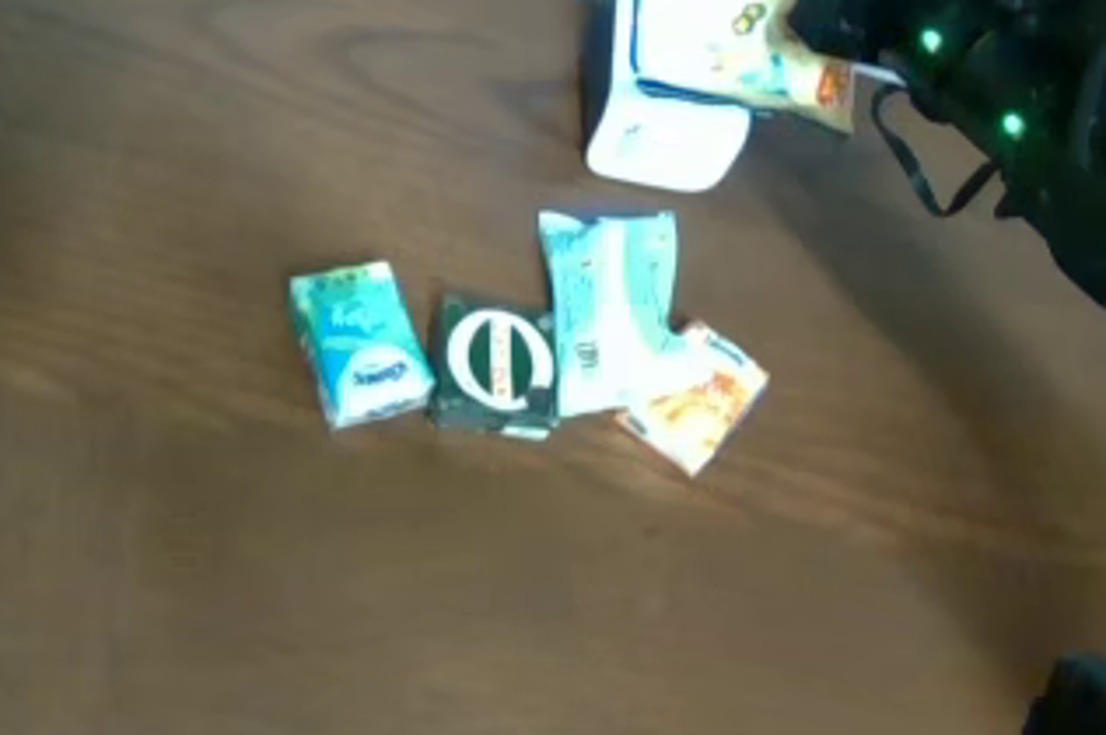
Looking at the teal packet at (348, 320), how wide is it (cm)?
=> 5.4 cm
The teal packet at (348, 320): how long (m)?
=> 0.076 m
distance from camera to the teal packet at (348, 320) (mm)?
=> 556 mm
